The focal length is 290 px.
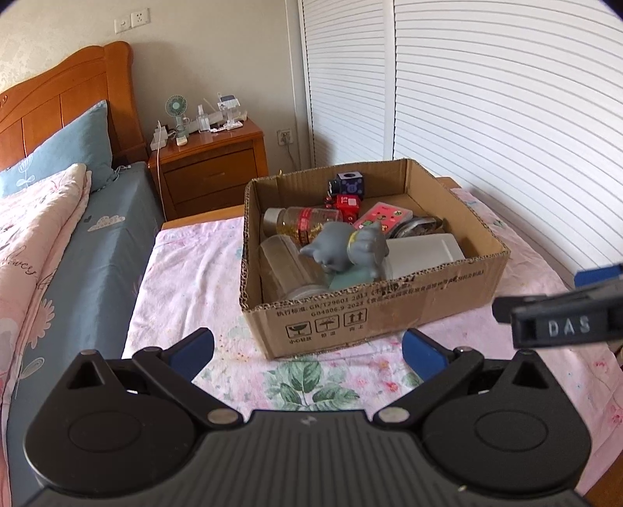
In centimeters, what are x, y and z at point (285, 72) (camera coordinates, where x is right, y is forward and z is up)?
(-11.8, 127.1, 97.3)

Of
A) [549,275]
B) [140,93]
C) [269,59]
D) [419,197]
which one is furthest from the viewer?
[269,59]

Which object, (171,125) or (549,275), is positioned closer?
(549,275)

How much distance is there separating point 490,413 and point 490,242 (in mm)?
257

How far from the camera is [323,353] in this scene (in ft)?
0.862

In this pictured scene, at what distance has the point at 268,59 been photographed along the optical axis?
119.4 centimetres

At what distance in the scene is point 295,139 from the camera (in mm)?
1524

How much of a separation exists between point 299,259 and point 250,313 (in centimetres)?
8.3

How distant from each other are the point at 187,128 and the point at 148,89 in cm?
31.0

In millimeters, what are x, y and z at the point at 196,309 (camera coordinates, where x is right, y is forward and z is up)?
(-130, 317, -56)

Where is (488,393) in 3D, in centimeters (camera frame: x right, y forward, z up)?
(4.8, 6.1, -3.5)

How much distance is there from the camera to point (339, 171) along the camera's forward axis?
1.351ft

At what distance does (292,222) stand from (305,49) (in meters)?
1.290

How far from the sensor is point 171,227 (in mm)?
460

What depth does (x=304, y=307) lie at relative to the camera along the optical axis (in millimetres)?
217

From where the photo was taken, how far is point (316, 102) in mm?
1278

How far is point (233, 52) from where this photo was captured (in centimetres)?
111.1

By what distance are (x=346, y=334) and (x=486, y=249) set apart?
0.173 metres

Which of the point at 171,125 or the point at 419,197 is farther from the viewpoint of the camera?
the point at 171,125

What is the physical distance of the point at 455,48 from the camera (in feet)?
1.434

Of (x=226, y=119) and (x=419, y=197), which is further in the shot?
(x=226, y=119)

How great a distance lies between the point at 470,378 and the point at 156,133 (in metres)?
1.324

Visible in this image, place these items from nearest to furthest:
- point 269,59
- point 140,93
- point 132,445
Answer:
point 132,445 < point 140,93 < point 269,59
